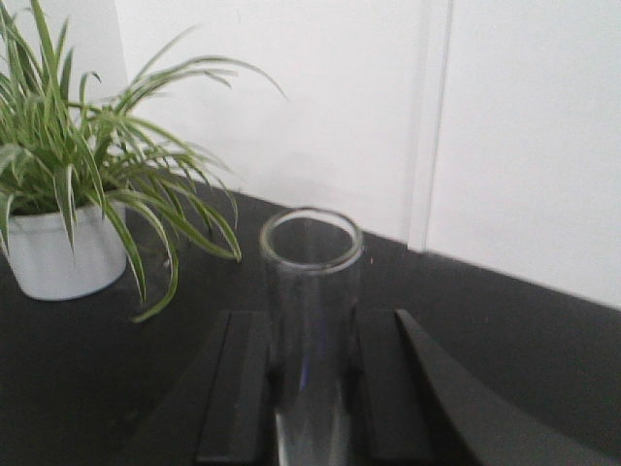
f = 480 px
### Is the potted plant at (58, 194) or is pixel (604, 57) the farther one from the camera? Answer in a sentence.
The farther one is pixel (604, 57).

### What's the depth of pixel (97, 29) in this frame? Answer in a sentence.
It's 1.001 m away.

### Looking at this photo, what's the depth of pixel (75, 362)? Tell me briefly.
Looks like 0.528 m.

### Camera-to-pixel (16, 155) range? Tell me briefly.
Depth: 0.528 m.

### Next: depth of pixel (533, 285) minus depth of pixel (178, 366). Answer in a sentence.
It's 0.156 m farther away.

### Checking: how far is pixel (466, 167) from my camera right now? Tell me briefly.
Depth: 0.693 m.

